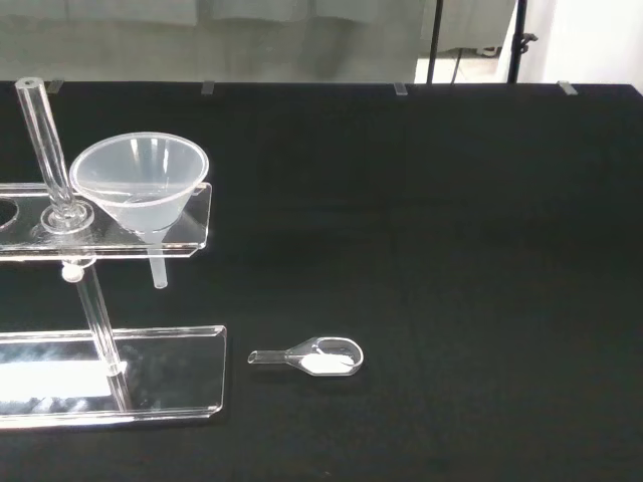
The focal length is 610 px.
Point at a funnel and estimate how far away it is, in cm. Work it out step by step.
Position in the image: (141, 180)
Edges: (118, 223), (204, 153)
Span in pixels = √((204 − 118)² + (223 − 153)²) = 111 px
Physical span ≈ 7.6 cm
Distance = focal length × physical span / span in pixels = 610 × 7.6 / 111 = 41.8 cm
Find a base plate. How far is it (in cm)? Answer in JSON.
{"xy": [171, 377], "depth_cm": 55.6}
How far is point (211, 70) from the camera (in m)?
1.326
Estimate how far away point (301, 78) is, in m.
1.362
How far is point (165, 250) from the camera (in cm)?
42.1
